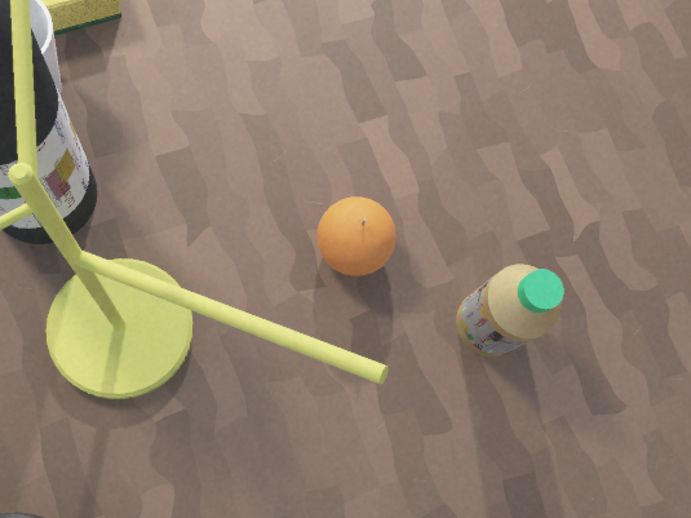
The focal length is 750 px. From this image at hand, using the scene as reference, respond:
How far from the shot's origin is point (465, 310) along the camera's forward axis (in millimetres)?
626

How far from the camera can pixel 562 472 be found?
62.5cm

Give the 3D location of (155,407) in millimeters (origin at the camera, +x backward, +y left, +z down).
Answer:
(-591, 151, 118)

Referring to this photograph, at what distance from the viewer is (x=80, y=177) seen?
1.868 ft

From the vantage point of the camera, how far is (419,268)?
65.9cm

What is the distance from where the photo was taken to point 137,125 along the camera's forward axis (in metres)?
0.658

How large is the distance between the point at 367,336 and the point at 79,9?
37.7 cm

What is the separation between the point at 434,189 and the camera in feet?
2.243

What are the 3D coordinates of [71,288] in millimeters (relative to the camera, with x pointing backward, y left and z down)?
(-594, 218, 24)

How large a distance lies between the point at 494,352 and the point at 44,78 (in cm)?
39.7

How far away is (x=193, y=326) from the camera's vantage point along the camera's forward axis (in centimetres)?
61.0

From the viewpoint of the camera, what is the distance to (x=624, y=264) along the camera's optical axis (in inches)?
27.19

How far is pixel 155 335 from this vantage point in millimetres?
593

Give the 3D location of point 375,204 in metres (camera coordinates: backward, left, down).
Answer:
(-0.614, -0.024, -0.044)
